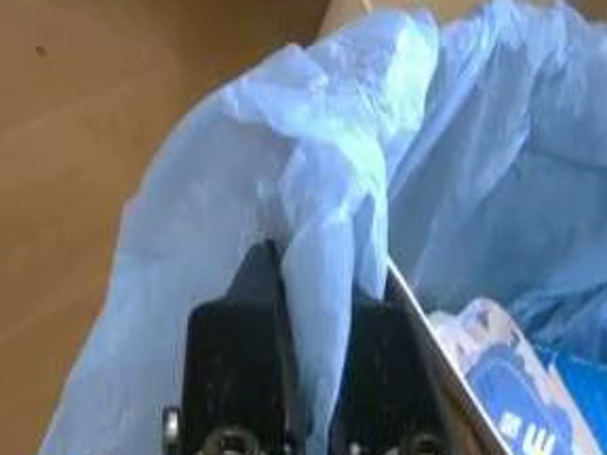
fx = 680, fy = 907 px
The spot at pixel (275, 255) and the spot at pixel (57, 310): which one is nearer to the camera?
The nearer one is the spot at pixel (275, 255).
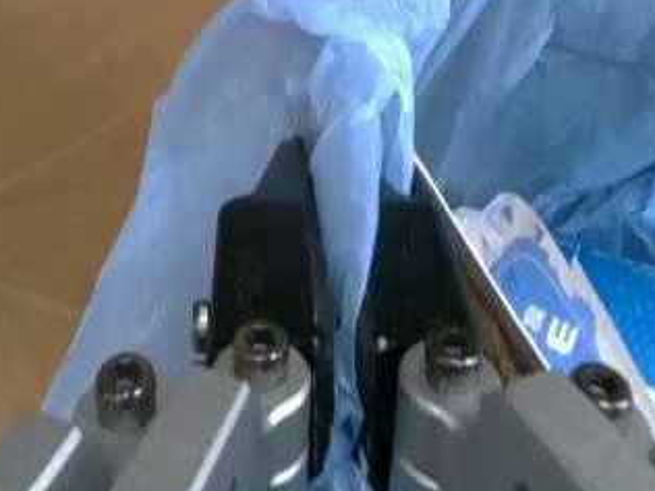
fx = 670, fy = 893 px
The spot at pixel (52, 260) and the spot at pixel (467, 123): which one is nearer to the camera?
The nearer one is the spot at pixel (467, 123).
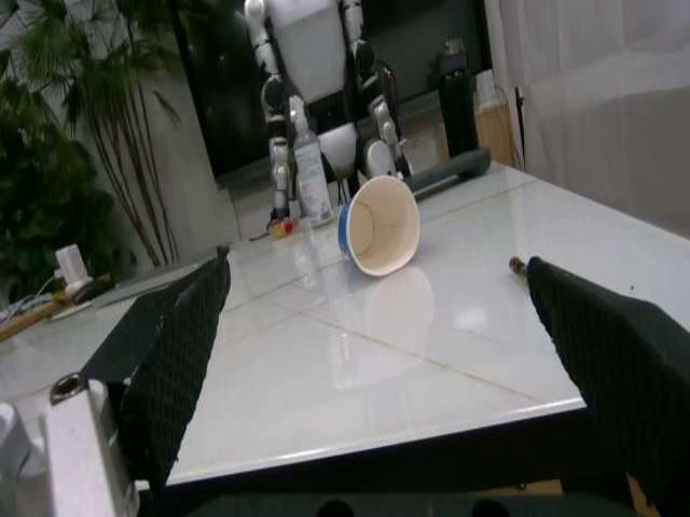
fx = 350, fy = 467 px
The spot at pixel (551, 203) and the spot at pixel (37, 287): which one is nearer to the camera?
The nearer one is the spot at pixel (551, 203).
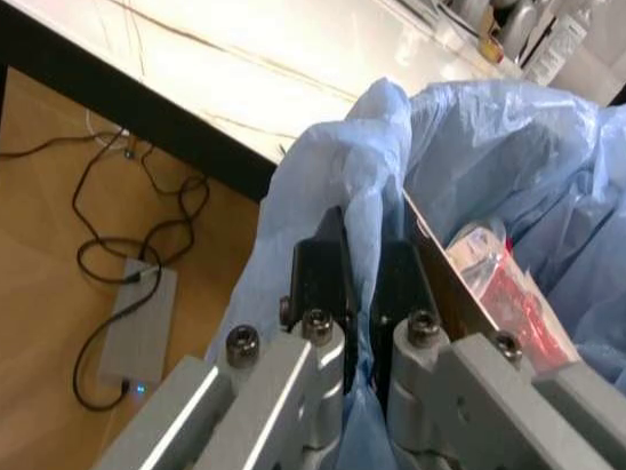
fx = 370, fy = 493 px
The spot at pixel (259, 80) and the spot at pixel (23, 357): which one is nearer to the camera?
The nearer one is the spot at pixel (259, 80).
